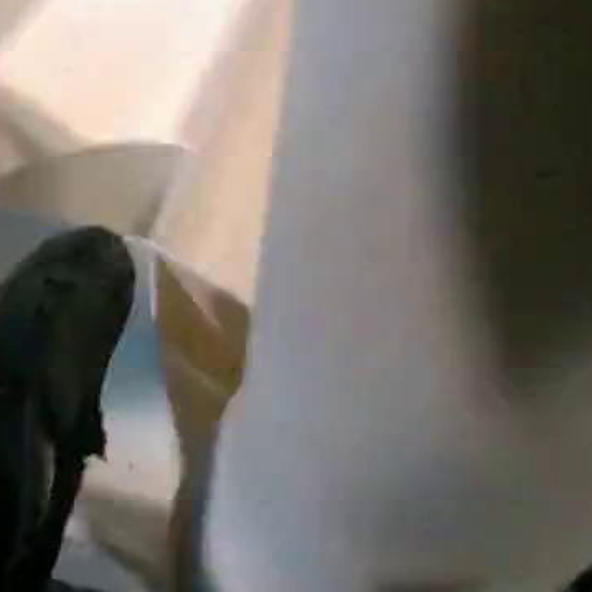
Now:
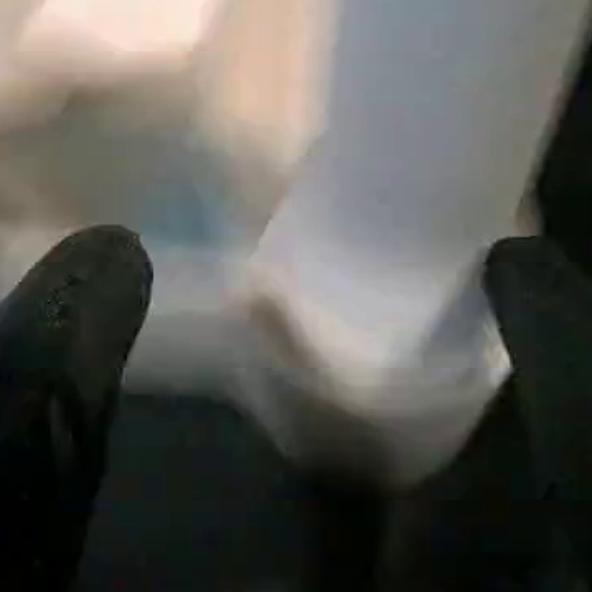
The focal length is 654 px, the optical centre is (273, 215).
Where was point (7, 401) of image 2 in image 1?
on the gripper
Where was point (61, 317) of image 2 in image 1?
on the gripper
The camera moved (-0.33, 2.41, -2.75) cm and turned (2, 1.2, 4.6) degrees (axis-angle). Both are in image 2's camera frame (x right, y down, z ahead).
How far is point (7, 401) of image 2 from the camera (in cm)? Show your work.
In image 1: it moves with the camera, so can't triangulate
Estimated depth ≈ 6.7 cm
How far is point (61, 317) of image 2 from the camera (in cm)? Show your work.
In image 1: it moves with the camera, so can't triangulate
Estimated depth ≈ 7.8 cm
